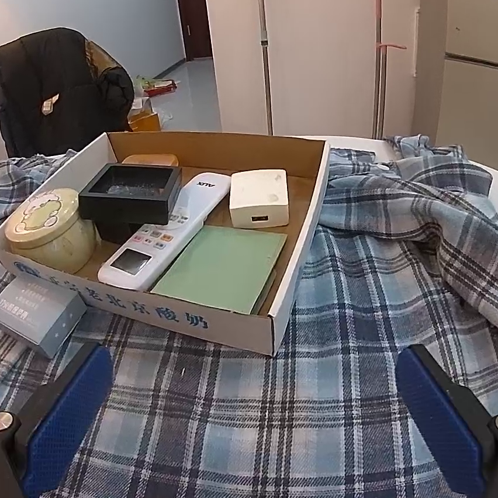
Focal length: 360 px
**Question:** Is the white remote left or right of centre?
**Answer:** left

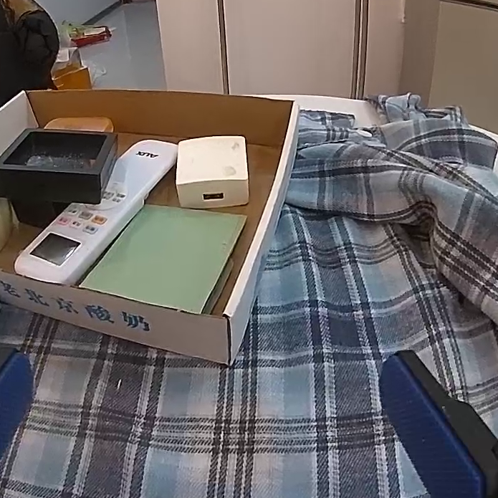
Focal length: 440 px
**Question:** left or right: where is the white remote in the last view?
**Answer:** left

